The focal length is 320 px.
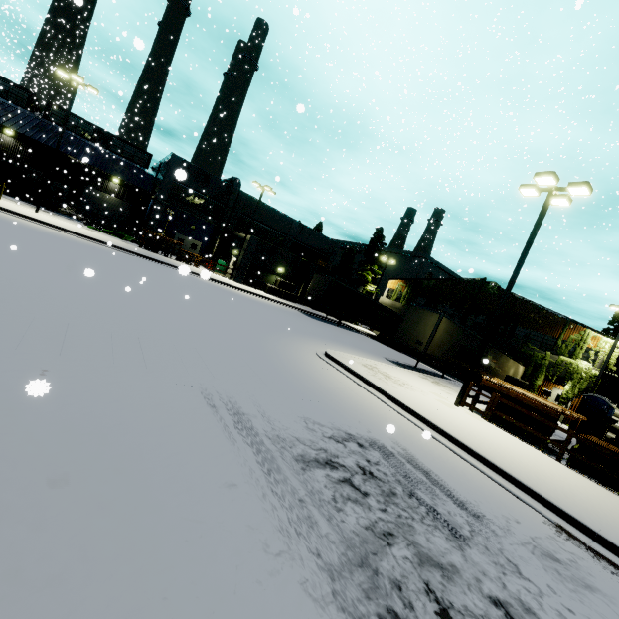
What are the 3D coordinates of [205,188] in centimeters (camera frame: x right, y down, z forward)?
(-1183, -1370, 3617)

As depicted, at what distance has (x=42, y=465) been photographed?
3.21 meters

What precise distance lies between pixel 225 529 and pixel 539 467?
10.0 metres

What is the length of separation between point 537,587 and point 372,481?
8.18 ft

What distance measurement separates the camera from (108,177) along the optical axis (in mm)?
37169

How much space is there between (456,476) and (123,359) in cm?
749

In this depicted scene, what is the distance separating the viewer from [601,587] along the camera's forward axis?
499cm

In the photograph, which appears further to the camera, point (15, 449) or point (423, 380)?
point (423, 380)

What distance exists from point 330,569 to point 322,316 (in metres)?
30.8

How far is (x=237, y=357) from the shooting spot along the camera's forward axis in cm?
929

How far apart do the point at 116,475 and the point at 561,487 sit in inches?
409

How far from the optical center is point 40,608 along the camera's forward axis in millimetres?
2131

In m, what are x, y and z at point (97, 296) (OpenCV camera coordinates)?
(-6.47, -0.38, 9.73)

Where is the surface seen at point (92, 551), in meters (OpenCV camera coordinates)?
(-1.78, 2.00, 2.60)

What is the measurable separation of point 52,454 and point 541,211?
1657 cm

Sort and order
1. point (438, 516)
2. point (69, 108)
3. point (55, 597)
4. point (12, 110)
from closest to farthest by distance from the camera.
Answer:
point (55, 597)
point (438, 516)
point (69, 108)
point (12, 110)

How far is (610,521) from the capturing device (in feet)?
23.8

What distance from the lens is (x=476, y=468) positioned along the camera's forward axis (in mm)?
7959

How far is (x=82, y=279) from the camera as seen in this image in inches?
434

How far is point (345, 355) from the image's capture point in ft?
50.0

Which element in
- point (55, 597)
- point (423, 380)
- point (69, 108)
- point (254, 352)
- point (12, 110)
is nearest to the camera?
point (55, 597)

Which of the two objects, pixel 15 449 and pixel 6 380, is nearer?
pixel 15 449

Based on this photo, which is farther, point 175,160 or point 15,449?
point 175,160
